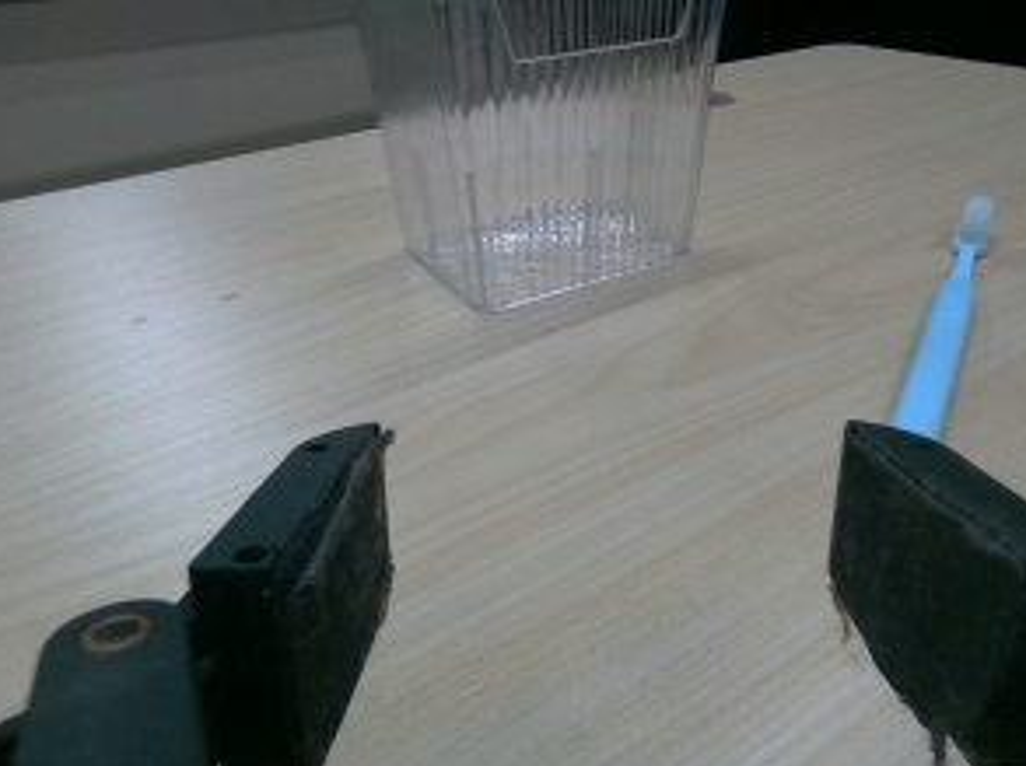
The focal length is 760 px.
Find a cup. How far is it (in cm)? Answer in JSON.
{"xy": [544, 141], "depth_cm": 24.3}
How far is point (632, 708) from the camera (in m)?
0.134
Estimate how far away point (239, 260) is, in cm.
30.8
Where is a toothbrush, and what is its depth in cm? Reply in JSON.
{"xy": [947, 323], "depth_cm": 24.2}
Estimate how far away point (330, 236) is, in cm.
32.9
